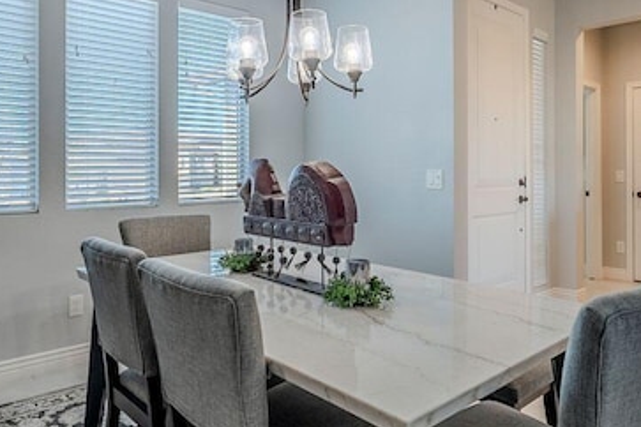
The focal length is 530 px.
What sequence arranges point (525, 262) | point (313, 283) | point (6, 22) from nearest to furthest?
point (313, 283), point (6, 22), point (525, 262)

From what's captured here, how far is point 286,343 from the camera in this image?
4.54 feet

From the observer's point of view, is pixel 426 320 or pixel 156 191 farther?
pixel 156 191

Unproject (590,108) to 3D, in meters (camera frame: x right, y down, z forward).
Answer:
(2.72, -1.07, 5.22)

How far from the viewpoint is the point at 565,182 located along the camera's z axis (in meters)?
4.54

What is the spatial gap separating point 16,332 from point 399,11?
2.98 metres

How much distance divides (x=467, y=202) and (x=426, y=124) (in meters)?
0.56

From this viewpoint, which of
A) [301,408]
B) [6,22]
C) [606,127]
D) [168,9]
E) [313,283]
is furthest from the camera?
[606,127]

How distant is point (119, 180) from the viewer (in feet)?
10.7

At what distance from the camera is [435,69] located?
3.23 m

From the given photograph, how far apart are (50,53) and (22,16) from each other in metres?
0.23

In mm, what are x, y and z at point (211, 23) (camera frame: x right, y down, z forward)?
(-766, -1336, 3614)

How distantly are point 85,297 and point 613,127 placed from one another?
198 inches

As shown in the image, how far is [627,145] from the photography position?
521 centimetres

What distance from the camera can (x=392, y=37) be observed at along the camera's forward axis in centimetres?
347

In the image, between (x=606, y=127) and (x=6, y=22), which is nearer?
(x=6, y=22)

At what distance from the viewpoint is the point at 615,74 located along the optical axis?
5.21m

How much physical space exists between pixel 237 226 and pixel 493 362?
2.85 m

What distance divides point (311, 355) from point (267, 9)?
3.24 metres

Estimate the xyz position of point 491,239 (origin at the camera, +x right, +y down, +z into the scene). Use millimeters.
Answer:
(1206, 168, 3749)

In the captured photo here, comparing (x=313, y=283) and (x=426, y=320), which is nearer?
(x=426, y=320)

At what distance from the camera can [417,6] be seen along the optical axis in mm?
3293

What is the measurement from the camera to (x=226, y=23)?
371 cm
